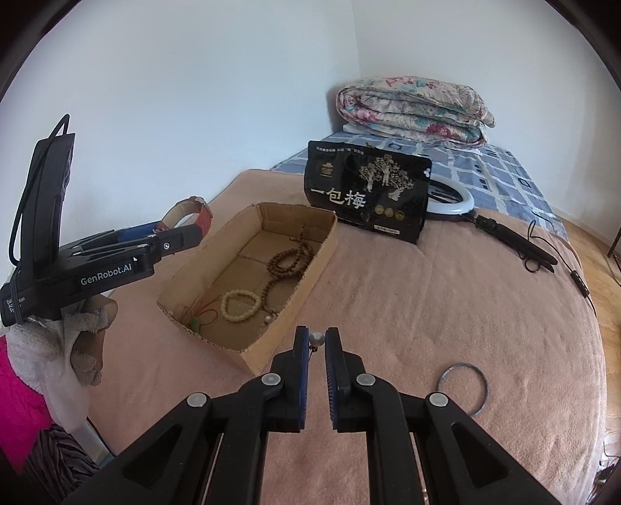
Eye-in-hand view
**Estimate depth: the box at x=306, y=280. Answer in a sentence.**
It's about 29.3cm away.

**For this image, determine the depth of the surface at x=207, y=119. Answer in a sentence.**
It's 48.7cm away.

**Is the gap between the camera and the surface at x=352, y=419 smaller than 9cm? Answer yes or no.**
Yes.

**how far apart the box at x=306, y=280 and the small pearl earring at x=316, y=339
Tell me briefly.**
About 16.5cm, straight-line.

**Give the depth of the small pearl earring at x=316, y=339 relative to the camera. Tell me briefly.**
Looks like 13.0cm.

